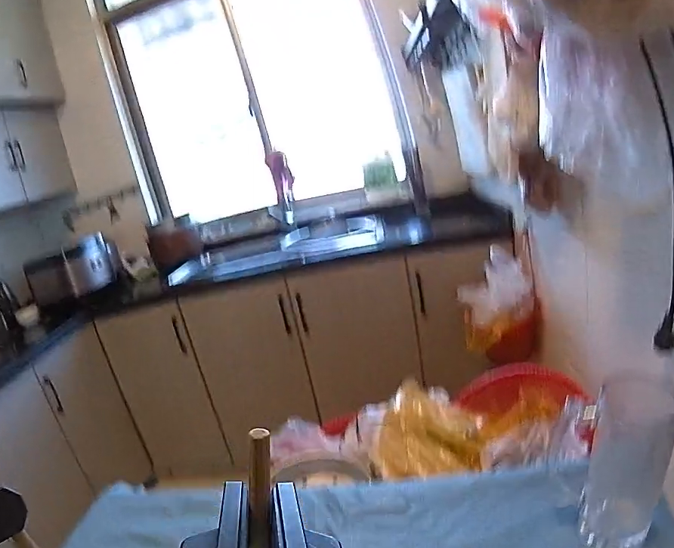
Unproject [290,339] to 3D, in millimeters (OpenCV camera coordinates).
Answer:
(-146, 205, 1450)

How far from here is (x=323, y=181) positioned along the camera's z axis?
1964mm

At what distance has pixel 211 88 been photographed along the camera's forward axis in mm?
1900

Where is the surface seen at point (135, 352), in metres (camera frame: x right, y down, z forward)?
(-0.703, 0.262, 1.501)

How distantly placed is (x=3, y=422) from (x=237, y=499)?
4.108ft

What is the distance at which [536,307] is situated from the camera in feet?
3.803

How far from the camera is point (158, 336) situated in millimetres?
1478

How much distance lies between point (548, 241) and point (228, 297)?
0.946 metres

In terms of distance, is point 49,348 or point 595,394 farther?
point 49,348

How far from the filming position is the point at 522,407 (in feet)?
2.679

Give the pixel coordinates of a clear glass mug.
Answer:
(626, 465)

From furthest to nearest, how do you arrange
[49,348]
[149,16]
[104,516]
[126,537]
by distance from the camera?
[149,16] → [49,348] → [104,516] → [126,537]

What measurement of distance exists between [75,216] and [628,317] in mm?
2151

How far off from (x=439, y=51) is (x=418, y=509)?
1.489 meters

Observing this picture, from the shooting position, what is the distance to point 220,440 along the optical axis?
5.201ft

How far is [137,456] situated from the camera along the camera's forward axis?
1.571 m

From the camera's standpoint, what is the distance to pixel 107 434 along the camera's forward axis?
1.411 metres

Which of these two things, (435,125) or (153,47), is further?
(153,47)
